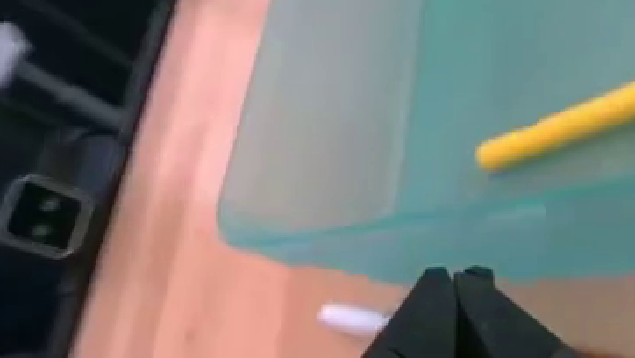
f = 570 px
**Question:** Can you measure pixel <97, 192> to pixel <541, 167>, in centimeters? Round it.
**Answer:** About 32 cm

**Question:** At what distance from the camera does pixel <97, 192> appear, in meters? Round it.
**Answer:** About 0.40 m

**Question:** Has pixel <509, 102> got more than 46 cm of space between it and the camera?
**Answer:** No

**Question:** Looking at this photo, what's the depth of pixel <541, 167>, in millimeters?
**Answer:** About 171 mm

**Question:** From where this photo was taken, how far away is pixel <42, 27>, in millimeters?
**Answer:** About 2303 mm

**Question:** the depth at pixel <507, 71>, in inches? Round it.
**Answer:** About 8 in

